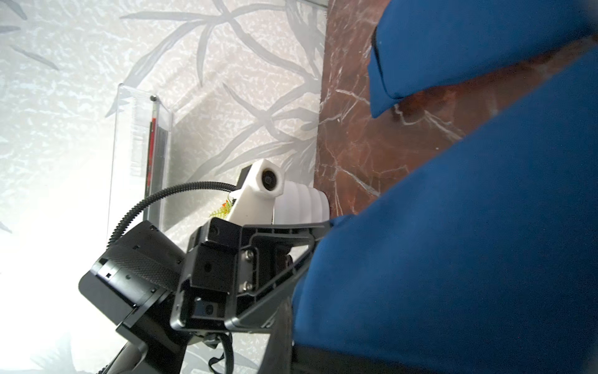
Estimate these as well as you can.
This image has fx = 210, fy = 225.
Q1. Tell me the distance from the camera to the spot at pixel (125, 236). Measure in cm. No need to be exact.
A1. 18

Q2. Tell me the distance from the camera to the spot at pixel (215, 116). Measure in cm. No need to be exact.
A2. 49

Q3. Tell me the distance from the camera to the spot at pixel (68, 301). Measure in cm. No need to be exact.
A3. 44

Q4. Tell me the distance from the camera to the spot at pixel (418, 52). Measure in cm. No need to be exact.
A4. 20

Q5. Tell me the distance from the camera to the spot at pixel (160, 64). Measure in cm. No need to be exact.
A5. 45

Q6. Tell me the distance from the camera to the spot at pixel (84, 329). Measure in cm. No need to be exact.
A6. 45

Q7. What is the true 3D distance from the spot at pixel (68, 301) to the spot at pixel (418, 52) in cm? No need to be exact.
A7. 72

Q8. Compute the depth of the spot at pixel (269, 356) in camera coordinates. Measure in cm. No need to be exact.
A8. 6

